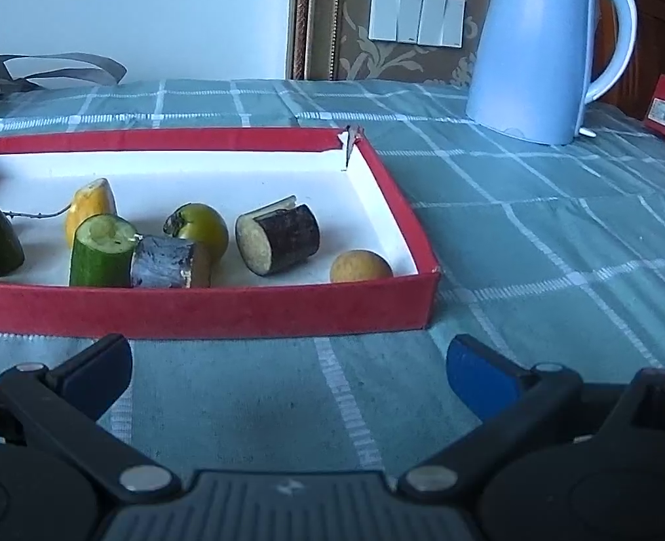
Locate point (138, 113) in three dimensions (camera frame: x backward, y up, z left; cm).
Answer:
(-47.4, 16.5, 20.6)

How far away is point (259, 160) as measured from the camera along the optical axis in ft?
1.185

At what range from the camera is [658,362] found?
230mm

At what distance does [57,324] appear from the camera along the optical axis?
196mm

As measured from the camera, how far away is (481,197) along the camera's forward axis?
0.384 meters

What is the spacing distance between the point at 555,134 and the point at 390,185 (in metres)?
0.349

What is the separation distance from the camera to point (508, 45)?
0.508 m

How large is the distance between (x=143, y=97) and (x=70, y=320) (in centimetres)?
41.5

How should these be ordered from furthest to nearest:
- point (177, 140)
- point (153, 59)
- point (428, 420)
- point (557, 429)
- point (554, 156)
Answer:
point (153, 59) → point (554, 156) → point (177, 140) → point (428, 420) → point (557, 429)

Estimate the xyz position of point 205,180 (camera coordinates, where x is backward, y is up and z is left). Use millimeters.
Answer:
(-342, 65, 92)

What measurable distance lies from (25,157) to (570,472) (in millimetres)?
393

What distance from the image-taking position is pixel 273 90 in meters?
0.596

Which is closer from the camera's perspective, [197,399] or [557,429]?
[557,429]

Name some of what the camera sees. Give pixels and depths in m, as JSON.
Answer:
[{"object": "pale blue kettle", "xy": [536, 44], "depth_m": 0.490}, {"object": "shallow red tray", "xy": [149, 310], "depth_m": 0.198}]

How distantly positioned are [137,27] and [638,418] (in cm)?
79.9

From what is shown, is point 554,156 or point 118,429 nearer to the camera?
point 118,429

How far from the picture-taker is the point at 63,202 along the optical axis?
0.978ft

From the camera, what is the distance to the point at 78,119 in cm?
43.6
